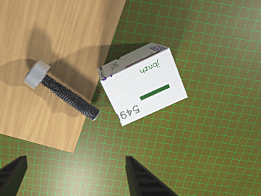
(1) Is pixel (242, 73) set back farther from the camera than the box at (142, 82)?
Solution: Yes
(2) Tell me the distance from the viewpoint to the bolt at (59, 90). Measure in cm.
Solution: Approx. 21.4cm
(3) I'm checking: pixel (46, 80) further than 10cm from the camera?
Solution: Yes
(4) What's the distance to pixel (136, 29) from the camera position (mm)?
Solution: Approx. 231mm
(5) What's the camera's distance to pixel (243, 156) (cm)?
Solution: Approx. 31.6cm
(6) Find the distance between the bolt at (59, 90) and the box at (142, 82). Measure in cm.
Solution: Approx. 8.8cm
